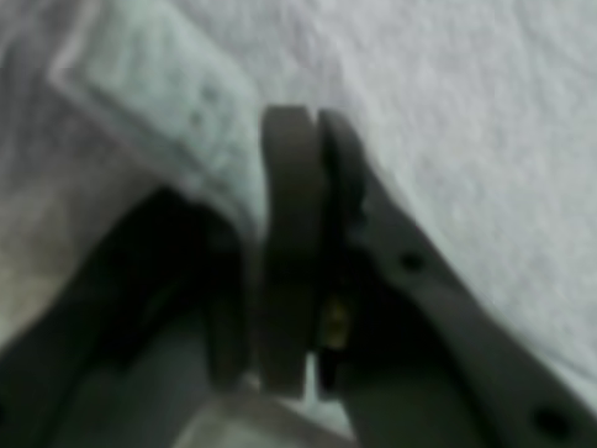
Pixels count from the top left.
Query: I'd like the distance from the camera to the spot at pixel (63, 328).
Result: 7.5 cm.
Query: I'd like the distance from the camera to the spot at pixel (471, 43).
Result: 26.7 cm.
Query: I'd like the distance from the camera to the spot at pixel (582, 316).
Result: 25.2 cm.
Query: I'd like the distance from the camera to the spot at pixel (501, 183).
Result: 25.3 cm.
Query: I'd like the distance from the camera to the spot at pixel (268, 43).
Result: 22.9 cm.
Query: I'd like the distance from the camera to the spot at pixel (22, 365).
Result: 6.9 cm.
